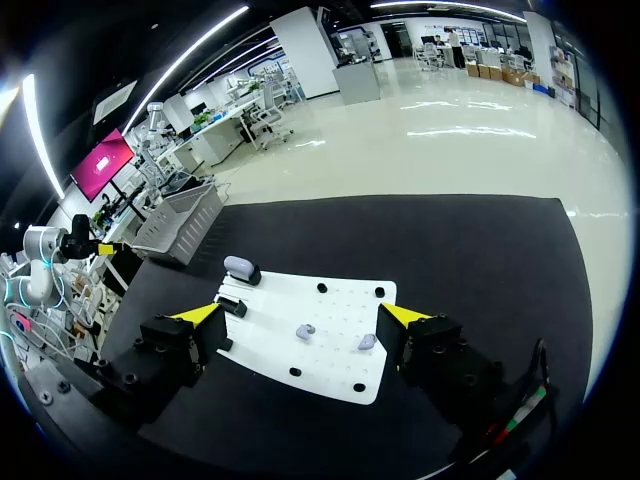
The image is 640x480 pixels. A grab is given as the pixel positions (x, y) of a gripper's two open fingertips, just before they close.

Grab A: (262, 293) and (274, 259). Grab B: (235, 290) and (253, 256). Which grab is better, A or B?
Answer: B

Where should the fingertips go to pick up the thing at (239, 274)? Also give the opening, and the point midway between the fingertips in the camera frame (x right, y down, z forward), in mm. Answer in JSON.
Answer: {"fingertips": [[236, 285], [252, 261]], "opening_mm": 50, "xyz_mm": [-106, 66, 339]}

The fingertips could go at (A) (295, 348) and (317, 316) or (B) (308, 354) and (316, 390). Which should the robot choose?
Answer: A

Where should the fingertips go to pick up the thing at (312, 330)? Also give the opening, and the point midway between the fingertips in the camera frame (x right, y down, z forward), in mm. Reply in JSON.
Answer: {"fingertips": [[295, 325], [318, 339]], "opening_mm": 39, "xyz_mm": [-2, 126, 250]}

